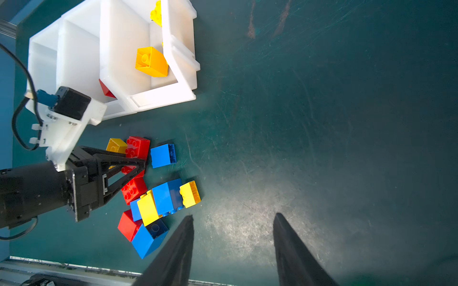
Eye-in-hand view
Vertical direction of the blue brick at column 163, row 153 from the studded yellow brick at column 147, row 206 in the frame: up
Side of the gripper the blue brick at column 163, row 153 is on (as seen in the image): left
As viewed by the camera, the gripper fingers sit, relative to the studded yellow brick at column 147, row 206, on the right.
